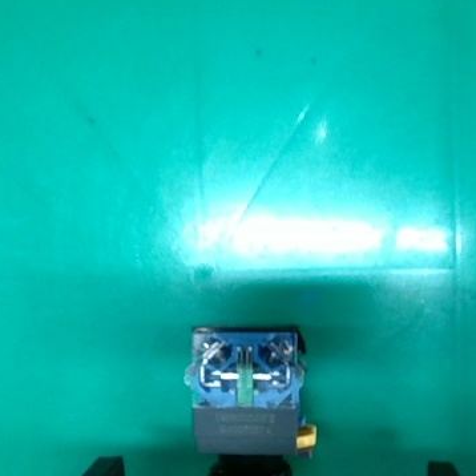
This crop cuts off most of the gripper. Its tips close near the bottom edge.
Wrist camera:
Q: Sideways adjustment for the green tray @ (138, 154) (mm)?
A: 53 mm to the left
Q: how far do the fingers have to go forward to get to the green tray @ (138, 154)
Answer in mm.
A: around 36 mm
